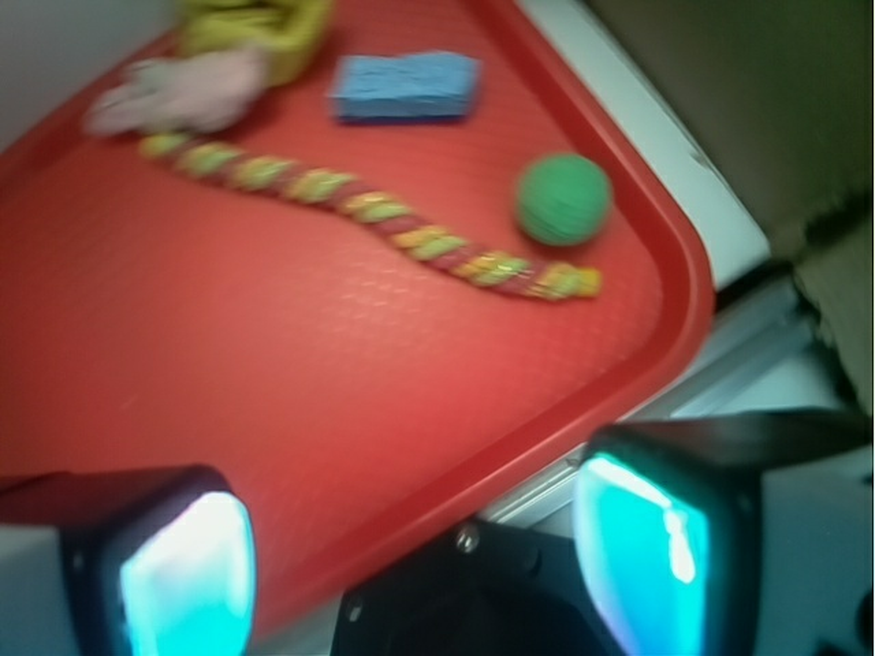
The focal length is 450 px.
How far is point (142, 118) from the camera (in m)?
0.233
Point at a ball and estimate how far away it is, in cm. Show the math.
Position in the image: (563, 200)
Opposite edges: (516, 200), (611, 200)
Span in pixels = 611 - 516 = 95 px
Real span: about 4.2 cm
Depth = focal length * real span / span in pixels = 450 * 4.2 / 95 = 19.9 cm
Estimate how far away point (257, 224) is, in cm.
23.4
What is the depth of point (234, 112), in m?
0.229
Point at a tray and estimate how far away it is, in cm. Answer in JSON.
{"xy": [342, 395], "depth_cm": 21.9}
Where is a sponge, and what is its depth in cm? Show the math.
Position in the image: (405, 86)
Opposite edges: (331, 92), (477, 85)
Span in pixels = sqrt((477 - 331)^2 + (92 - 85)^2) = 146 px
Real span: about 7.4 cm
Depth = focal length * real span / span in pixels = 450 * 7.4 / 146 = 22.8 cm
